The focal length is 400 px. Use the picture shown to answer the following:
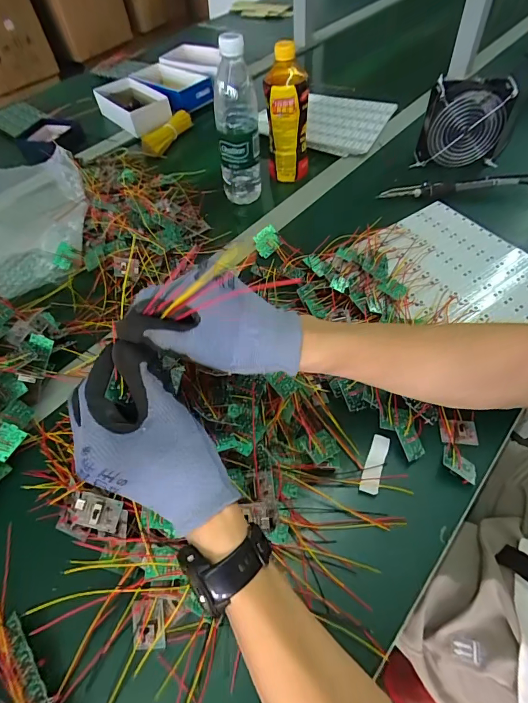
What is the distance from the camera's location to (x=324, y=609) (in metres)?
0.33

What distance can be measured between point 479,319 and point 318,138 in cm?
48.7

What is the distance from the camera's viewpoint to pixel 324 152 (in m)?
0.75

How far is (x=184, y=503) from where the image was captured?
263 millimetres

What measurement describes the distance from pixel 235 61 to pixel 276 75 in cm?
11.3

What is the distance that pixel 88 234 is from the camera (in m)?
0.63

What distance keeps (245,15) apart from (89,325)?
136.2cm

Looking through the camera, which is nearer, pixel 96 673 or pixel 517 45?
pixel 96 673

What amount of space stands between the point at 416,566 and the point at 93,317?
0.47 meters

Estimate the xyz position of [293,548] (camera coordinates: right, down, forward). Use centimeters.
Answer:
(2.6, 17.4, 35.5)

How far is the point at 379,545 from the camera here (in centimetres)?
35.8

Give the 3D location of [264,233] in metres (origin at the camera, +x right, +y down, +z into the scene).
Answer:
(0.001, -0.174, 0.593)

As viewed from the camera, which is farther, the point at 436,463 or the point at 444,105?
the point at 444,105

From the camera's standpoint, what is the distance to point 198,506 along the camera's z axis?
26.3 centimetres

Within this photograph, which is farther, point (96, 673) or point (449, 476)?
point (449, 476)

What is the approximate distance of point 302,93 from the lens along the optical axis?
0.61 metres

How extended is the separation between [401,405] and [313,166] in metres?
0.50

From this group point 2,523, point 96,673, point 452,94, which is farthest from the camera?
point 452,94

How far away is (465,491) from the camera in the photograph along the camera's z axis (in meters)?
0.38

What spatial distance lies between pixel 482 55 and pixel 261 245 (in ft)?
2.86

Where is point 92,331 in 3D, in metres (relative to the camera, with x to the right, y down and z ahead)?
(-0.221, -0.026, 0.518)

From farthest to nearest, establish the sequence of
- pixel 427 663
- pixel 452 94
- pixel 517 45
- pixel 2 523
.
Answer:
1. pixel 517 45
2. pixel 452 94
3. pixel 427 663
4. pixel 2 523

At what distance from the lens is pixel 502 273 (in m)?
0.55
